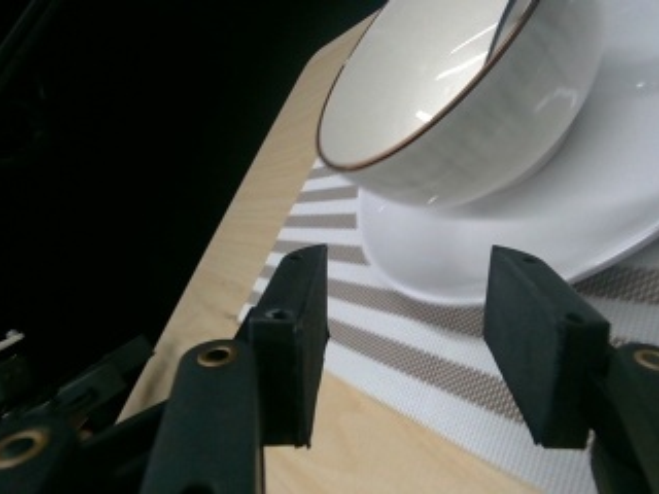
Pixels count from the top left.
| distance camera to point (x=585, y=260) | 13 centimetres. |
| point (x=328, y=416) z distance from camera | 22 centimetres. |
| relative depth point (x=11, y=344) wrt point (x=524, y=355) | 32 centimetres. |
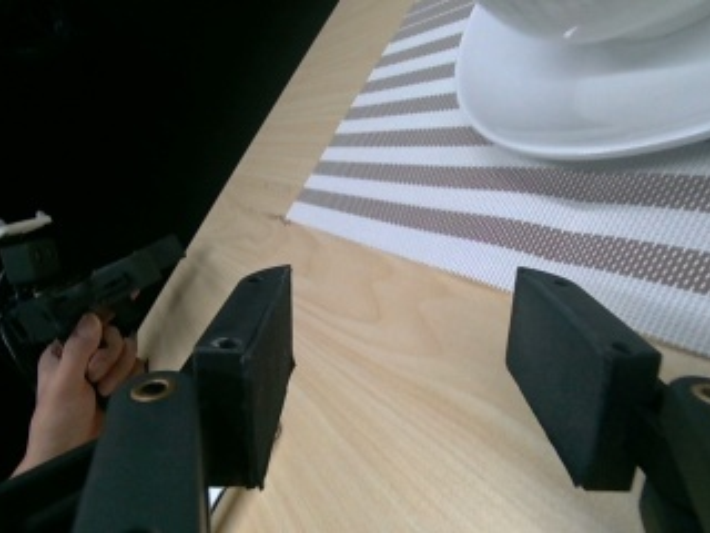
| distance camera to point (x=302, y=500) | 19 centimetres. |
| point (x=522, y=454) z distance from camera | 14 centimetres. |
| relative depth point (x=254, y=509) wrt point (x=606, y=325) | 14 centimetres. |
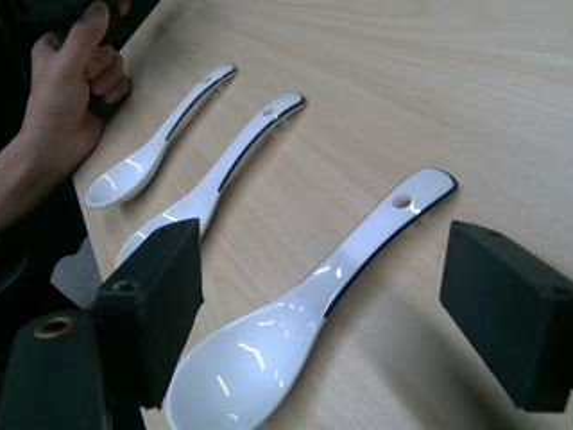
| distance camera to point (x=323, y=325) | 15 centimetres. |
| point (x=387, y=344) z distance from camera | 13 centimetres. |
